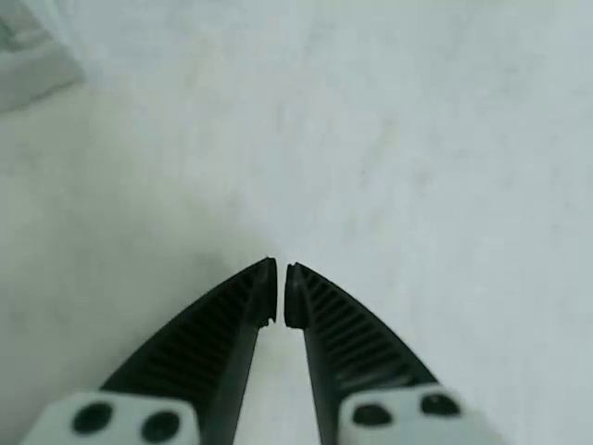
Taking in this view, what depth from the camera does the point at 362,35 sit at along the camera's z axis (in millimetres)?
163

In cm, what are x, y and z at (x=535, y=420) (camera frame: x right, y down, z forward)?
(8.3, 6.9, 14.3)

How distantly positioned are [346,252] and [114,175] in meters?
0.085

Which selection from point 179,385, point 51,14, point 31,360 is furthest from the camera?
point 51,14

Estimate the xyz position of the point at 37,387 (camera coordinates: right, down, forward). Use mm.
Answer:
(-79, 53, 131)

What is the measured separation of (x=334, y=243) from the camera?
0.148 metres

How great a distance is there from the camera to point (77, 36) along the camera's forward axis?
0.152 meters

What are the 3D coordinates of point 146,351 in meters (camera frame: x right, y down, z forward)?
(-0.032, 0.030, 0.092)

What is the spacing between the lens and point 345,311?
0.107 m

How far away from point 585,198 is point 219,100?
142 mm

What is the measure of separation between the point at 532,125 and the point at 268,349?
5.15 inches

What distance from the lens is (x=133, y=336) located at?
13.6 cm

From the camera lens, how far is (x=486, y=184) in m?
0.157

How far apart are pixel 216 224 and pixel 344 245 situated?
0.045 metres

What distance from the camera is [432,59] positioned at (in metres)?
0.165

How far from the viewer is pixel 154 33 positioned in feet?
0.509

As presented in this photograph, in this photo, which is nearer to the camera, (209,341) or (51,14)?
(209,341)

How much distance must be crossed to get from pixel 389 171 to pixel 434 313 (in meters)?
0.052

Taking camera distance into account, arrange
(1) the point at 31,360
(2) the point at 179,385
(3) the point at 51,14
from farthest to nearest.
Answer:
(3) the point at 51,14 → (1) the point at 31,360 → (2) the point at 179,385

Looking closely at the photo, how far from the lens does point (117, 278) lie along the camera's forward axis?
13.9 centimetres

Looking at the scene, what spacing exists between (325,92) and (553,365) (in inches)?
4.98

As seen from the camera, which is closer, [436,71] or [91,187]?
[91,187]

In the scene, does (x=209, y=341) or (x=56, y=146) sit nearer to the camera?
(x=209, y=341)
